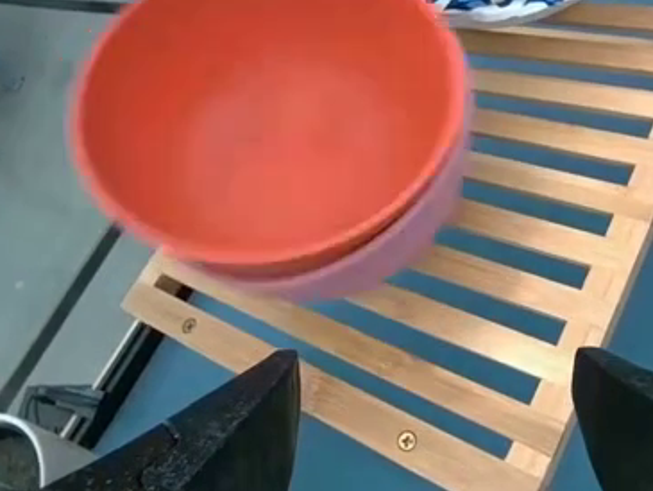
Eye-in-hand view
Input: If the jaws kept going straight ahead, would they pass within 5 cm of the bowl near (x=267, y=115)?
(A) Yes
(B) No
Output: B
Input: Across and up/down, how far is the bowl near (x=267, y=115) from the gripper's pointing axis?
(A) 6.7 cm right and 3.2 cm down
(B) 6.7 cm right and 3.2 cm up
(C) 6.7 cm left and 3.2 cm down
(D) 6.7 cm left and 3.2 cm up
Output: D
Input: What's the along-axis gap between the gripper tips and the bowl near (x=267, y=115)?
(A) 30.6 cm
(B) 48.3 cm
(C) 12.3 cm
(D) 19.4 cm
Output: D
